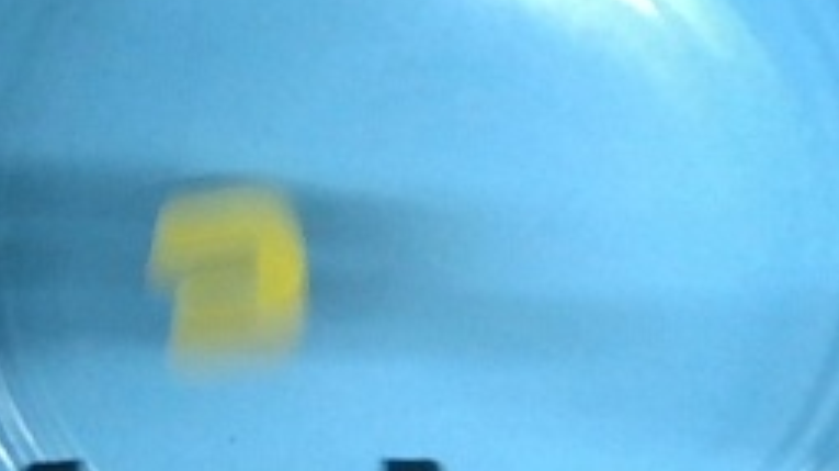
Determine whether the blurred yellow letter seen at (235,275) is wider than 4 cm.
No.
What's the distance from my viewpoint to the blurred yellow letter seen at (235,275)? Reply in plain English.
Looking through the camera, the blurred yellow letter seen at (235,275) is about 222 mm away.
